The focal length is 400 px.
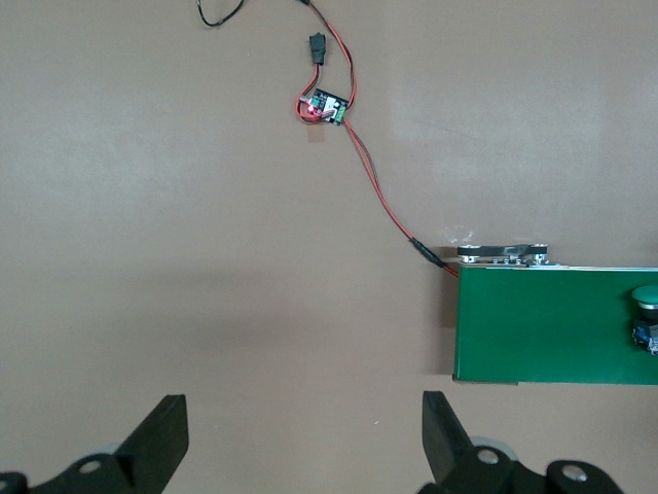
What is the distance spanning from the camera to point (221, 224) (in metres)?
0.577

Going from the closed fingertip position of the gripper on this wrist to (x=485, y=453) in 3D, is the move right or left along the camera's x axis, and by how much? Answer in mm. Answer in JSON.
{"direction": "right", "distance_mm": 51}

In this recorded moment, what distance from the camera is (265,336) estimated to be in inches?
23.36

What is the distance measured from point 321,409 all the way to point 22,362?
475mm

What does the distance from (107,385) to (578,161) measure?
767mm

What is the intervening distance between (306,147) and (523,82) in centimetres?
30.5

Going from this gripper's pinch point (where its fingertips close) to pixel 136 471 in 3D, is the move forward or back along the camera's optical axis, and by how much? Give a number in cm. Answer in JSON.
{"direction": "back", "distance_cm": 5.1}

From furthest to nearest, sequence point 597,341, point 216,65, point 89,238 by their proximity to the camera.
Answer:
1. point 89,238
2. point 216,65
3. point 597,341

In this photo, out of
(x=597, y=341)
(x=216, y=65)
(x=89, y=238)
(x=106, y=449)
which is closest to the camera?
(x=597, y=341)

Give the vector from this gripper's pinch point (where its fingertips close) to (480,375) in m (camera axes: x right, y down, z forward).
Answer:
(0.202, 0.097, 0.347)

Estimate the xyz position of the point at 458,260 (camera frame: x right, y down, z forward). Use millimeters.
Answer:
(178, 13, 565)

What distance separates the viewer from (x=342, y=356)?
0.591 meters

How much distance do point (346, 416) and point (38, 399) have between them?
19.24 inches

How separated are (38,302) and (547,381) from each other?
0.738 metres

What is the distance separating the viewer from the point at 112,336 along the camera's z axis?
60.7 centimetres

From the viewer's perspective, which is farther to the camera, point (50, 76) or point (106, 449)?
point (106, 449)

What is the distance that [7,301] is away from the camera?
60.8 cm

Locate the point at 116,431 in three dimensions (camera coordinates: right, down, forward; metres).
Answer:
(-0.342, 0.286, 0.626)

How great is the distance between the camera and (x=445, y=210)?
1.829ft

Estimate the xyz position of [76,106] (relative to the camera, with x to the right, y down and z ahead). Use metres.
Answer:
(-0.367, -0.208, 0.566)

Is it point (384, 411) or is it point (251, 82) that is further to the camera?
point (384, 411)

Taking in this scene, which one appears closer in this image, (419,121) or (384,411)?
(419,121)

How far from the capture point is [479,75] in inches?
20.98

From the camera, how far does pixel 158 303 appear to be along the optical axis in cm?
59.6

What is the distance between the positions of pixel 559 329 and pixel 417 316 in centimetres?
18.1

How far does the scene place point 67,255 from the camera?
0.595 meters

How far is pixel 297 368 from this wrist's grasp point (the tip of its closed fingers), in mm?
449
